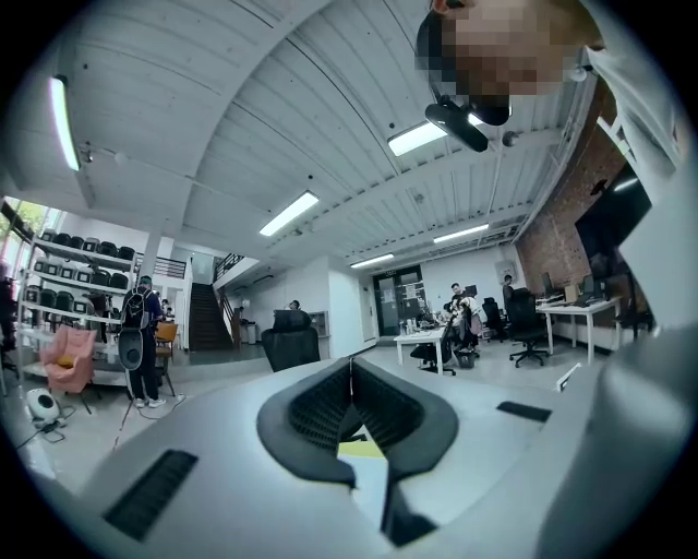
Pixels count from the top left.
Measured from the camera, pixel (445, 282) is 453.0 centimeters away.
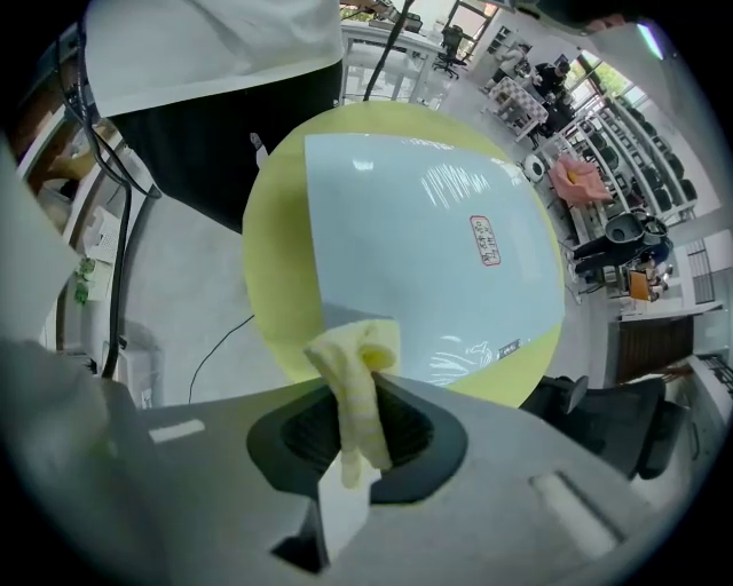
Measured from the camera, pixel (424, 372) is 12.9 centimeters away.
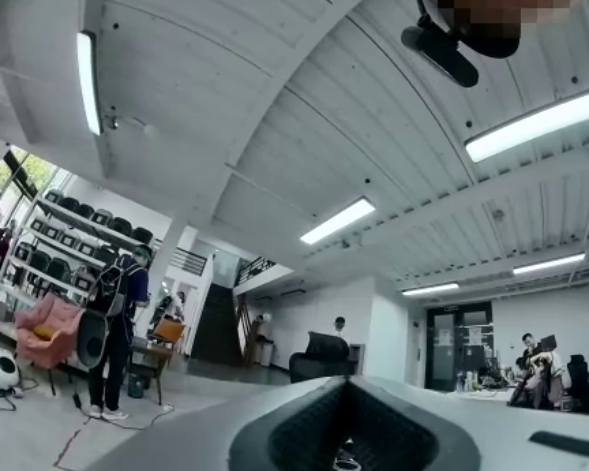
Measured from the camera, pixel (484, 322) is 308.6 centimeters away.
